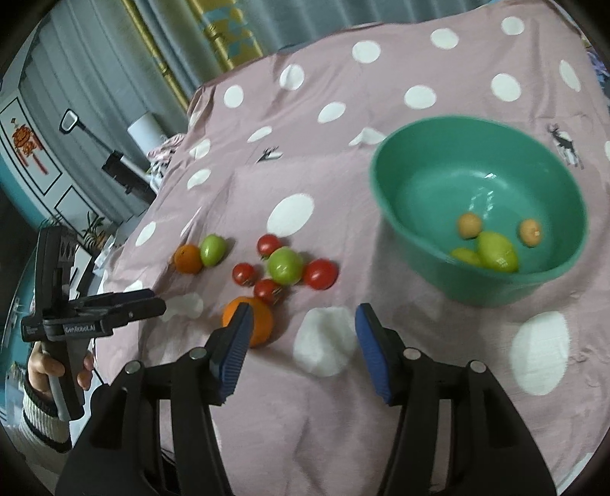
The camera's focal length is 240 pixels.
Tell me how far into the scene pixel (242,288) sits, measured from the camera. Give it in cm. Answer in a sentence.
I'd say 26.4 cm.
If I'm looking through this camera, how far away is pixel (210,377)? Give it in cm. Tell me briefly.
Roughly 6.6 cm from the viewpoint.
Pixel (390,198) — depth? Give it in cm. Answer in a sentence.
That's 21.1 cm.
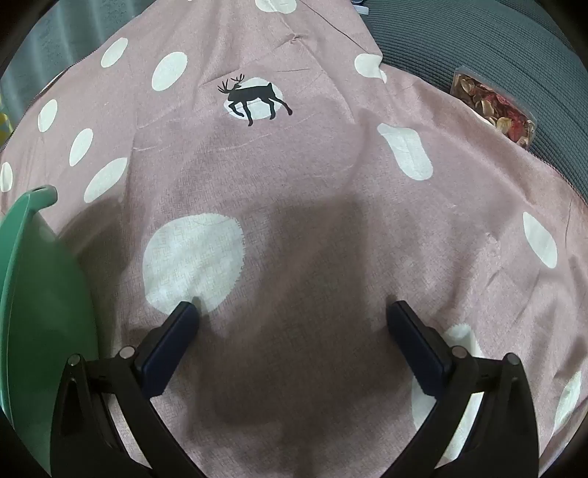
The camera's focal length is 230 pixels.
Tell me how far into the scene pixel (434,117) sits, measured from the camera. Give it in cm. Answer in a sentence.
I'd say 21.6 cm.
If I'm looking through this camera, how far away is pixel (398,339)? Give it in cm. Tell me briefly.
Roughly 8.8 cm from the viewpoint.
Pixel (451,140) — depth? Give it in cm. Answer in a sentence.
That's 20.4 cm.
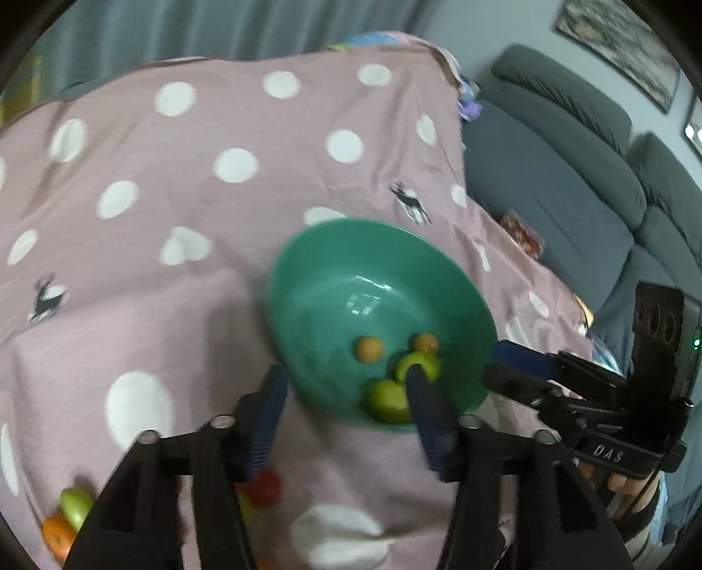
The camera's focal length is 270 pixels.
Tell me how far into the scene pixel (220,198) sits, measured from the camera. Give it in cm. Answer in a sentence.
I'd say 34.4 cm.
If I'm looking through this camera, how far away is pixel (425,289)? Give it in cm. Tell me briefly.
Roughly 30.6 cm from the viewpoint.
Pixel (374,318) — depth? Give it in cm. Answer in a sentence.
That's 29.7 cm.
